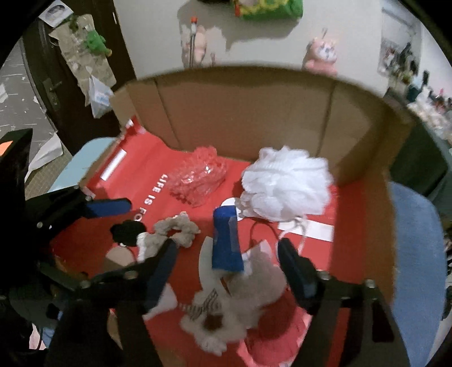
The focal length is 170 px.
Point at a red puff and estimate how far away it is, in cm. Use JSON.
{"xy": [200, 175], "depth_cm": 17.8}
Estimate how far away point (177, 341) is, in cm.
12.0
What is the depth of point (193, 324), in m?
0.123
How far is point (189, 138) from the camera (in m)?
0.248
